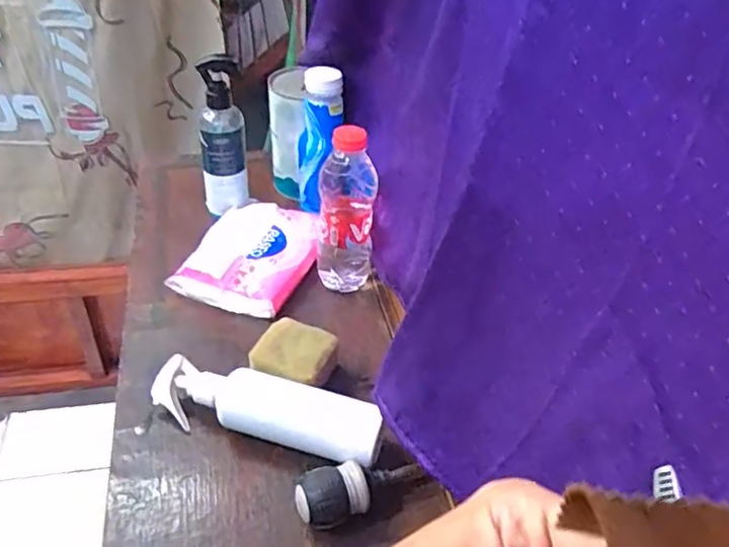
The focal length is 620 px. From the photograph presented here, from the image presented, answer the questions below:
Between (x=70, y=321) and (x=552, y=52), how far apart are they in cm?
157.5

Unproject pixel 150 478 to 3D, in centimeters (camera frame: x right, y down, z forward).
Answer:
(-16.9, 16.2, 49.1)

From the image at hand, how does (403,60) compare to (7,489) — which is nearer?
(403,60)

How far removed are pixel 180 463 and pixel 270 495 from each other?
0.280 ft

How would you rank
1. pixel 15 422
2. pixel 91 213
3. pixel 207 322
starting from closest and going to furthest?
pixel 207 322, pixel 91 213, pixel 15 422

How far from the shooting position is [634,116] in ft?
0.81

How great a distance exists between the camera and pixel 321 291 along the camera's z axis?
2.202ft

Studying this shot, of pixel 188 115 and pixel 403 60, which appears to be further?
pixel 188 115

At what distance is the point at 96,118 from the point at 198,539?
42.75 inches

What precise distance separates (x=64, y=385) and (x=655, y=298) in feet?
5.82

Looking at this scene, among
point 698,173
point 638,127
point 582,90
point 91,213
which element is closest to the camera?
point 698,173

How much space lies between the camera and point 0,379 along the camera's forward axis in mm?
1690

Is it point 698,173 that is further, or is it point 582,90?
point 582,90

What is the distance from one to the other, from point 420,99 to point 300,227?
0.813 ft

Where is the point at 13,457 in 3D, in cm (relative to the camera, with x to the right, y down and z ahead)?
(-87.9, 46.1, 156.7)

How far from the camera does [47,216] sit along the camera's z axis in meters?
1.45

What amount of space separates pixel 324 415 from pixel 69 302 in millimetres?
1252

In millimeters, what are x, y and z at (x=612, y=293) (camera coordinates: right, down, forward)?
(111, 9, 272)

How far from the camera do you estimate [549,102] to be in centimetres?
28.9

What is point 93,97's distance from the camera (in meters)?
1.28

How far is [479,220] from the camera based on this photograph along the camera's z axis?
1.176ft

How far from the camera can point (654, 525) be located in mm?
125

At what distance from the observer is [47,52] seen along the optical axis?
1.24 metres
